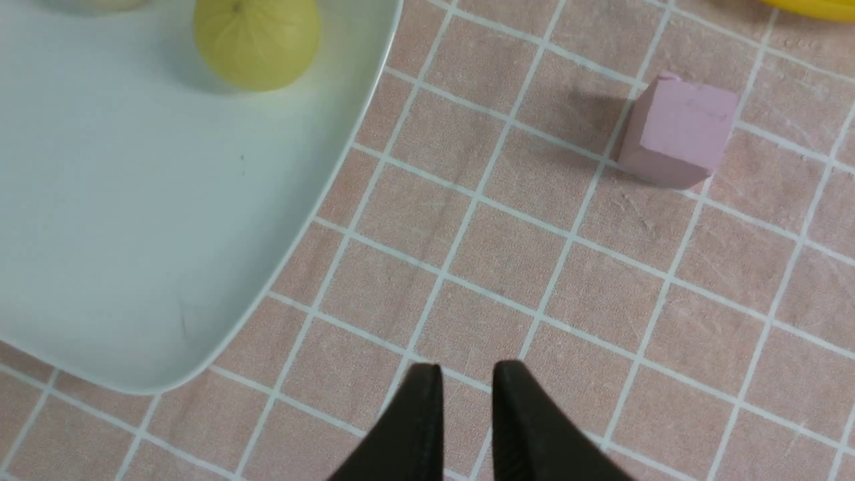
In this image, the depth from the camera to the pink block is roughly 25 centimeters.
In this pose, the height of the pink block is 4 centimeters.
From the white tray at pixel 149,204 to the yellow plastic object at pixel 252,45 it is 9 centimeters.
